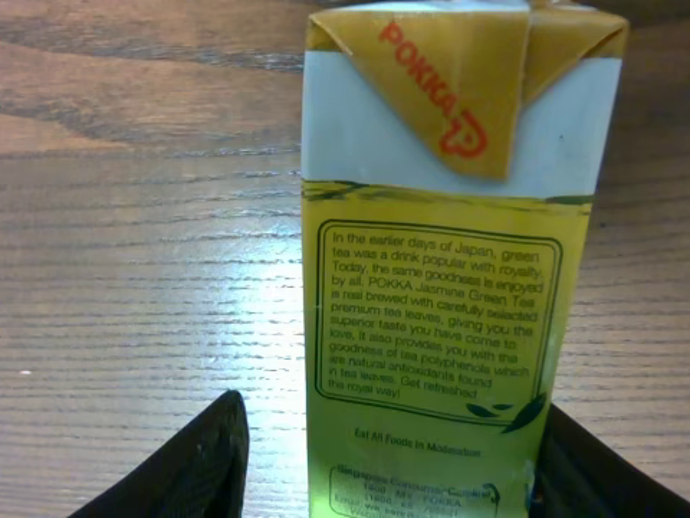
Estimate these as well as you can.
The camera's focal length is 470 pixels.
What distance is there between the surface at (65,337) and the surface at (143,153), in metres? Best guess: 0.065 m.
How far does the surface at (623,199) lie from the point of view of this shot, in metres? That's 0.109 m.
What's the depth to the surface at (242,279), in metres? Estimated at 0.130 m.
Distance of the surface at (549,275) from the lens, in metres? The depth is 0.064 m.
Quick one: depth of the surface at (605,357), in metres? Close to 0.123 m.
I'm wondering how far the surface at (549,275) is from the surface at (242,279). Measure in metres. That's roughly 0.087 m.
